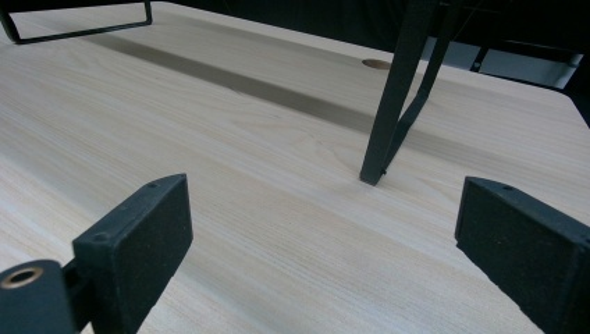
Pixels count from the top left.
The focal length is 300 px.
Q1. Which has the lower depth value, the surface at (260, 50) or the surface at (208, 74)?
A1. The surface at (208, 74).

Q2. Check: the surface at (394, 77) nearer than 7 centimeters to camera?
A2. No.

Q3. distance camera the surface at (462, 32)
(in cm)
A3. 102.5 centimeters.

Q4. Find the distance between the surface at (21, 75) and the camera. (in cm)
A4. 19.0 centimeters.

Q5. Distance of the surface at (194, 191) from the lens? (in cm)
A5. 11.9 centimeters.

